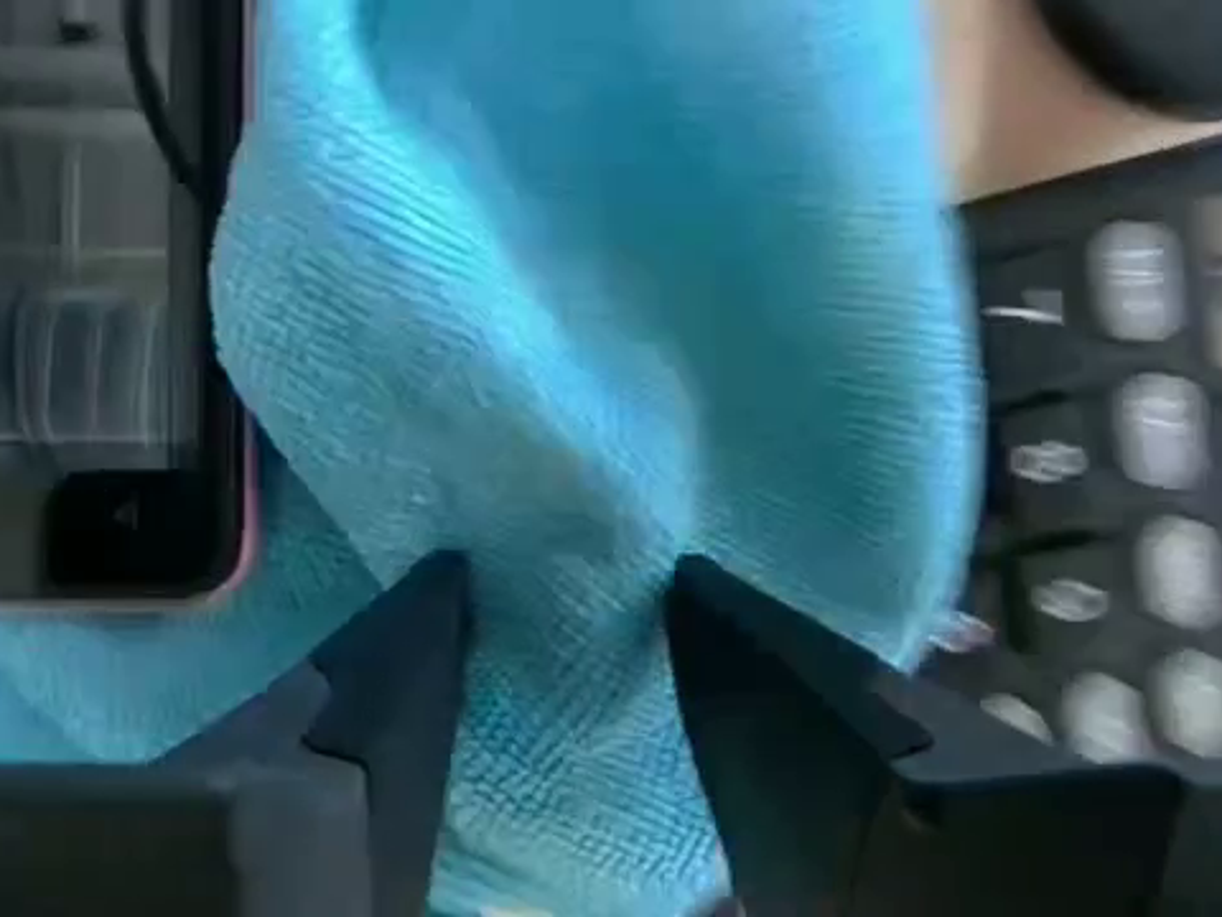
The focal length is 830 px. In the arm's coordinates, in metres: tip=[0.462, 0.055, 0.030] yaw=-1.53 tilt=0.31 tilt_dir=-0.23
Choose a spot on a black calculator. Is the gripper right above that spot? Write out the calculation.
Black calculator: at (1149, 459)
Going straight down, the gripper lands at: (587, 601)
Gap right in the picture: about 0.083 m
Gap up in the picture: about 0.019 m
Picture right, in the arm's axes = (cos(yaw), sin(yaw)) = (cos(-1.53), sin(-1.53)) = (0.041, -0.999)
Picture up, in the arm's axes = (-sin(yaw), cos(yaw)) = (0.999, 0.041)
Move = gap right * picture right + gap up * picture up = 0.083 * (0.041, -0.999) + 0.019 * (0.999, 0.041) = (0.022, -0.082) m
Target = tip + move = (0.462, 0.055) + (0.022, -0.082) = (0.484, -0.027) m
Distance to move = sqrt(0.022^2 + (-0.082)^2) = 0.085 m
Lined up (within 0.02 m)? 0.085 >= 0.02, so no
